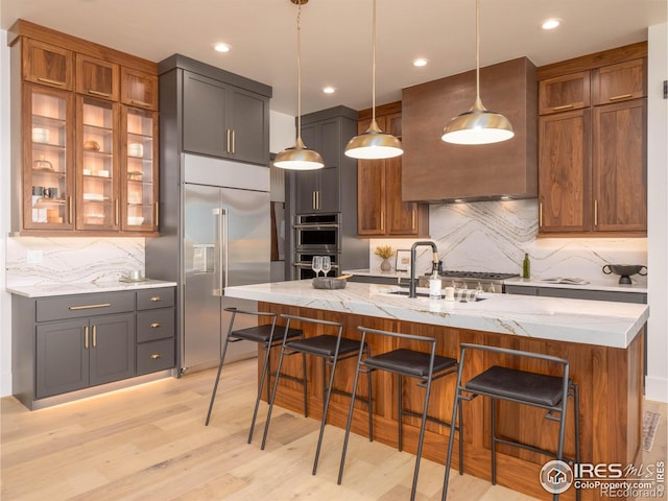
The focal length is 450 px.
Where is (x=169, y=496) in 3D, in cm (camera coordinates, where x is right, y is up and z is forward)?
(-82, -123, 223)

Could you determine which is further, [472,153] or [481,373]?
[472,153]

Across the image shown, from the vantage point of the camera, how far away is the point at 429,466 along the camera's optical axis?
2.50 m

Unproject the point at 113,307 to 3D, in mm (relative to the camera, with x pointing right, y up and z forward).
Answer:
(-1871, -482, 3785)

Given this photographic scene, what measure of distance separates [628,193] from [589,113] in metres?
0.82

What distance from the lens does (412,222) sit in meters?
5.33

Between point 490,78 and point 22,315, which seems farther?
point 490,78

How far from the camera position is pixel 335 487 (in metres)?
2.31

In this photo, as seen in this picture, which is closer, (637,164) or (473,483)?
(473,483)

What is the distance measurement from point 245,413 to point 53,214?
231 centimetres

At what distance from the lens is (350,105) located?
5.66m

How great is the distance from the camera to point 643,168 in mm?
3793

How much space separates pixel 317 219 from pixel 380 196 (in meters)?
0.89

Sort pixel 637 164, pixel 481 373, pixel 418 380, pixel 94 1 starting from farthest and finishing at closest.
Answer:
pixel 637 164
pixel 94 1
pixel 418 380
pixel 481 373

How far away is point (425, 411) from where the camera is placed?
6.97 ft

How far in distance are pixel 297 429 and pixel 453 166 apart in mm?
3003

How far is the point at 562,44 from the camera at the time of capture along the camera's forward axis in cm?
387

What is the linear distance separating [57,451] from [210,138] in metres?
2.94

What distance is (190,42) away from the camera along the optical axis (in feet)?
12.8

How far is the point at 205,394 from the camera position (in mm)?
3742

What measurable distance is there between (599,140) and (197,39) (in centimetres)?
366

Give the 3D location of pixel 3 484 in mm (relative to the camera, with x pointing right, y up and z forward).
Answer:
(-1731, -1228, 2340)

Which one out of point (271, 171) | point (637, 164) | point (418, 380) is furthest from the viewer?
point (271, 171)
